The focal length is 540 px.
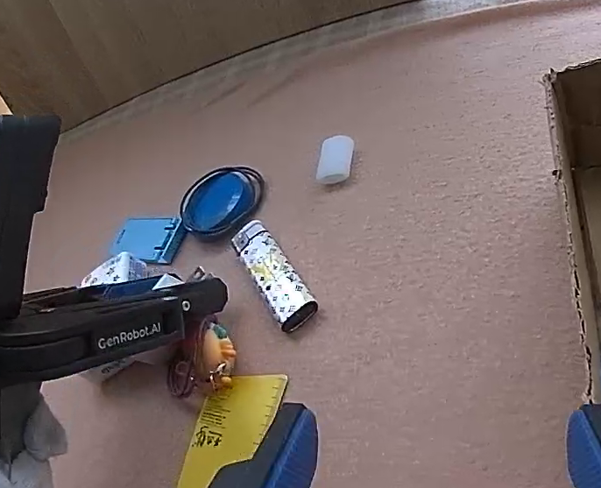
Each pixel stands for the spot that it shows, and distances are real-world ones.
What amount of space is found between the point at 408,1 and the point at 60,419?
42.4 cm

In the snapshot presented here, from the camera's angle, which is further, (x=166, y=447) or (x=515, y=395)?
(x=166, y=447)

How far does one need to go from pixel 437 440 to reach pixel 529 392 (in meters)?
0.043

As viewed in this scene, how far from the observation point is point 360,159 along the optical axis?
0.329 metres

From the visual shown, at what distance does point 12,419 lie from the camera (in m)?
0.195

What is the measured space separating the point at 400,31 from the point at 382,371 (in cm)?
26.5

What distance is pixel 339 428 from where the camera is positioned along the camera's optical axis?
0.768 feet

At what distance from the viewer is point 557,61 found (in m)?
0.300

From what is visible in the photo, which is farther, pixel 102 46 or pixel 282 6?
pixel 102 46

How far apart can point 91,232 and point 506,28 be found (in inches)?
14.60

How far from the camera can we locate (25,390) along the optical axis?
19.7 cm

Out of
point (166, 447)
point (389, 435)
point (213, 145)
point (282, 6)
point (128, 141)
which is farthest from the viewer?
point (128, 141)

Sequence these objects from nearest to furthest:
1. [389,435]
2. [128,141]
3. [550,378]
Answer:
[550,378], [389,435], [128,141]

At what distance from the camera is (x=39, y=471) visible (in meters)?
0.204

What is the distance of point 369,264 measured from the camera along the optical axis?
0.279m

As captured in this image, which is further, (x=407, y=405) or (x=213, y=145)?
(x=213, y=145)

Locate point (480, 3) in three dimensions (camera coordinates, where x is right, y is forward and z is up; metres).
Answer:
(0.131, 0.380, 0.192)

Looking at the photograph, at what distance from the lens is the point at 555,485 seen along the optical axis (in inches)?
6.78

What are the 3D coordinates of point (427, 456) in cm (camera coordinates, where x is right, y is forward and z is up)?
(4.9, 20.6, -8.7)

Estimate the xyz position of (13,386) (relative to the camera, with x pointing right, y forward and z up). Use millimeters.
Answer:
(-119, 192, -53)

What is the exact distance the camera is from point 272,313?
28.2cm

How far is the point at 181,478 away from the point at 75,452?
0.334 feet

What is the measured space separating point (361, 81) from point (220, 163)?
0.120m
